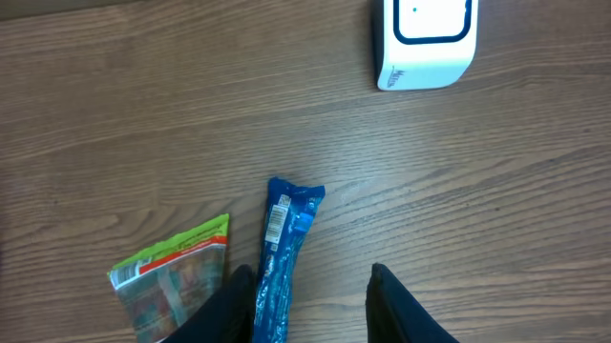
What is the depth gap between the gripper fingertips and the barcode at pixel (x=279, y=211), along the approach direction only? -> 18.9 centimetres
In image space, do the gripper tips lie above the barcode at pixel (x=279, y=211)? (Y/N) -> N
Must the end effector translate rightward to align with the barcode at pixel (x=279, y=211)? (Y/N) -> N
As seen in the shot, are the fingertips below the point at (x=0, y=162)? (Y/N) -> Y
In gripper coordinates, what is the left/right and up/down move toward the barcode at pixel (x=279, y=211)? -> left 2.6 centimetres; down 9.8 centimetres
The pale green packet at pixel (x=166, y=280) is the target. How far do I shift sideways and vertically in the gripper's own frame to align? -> left 13.4 centimetres; down 15.3 centimetres
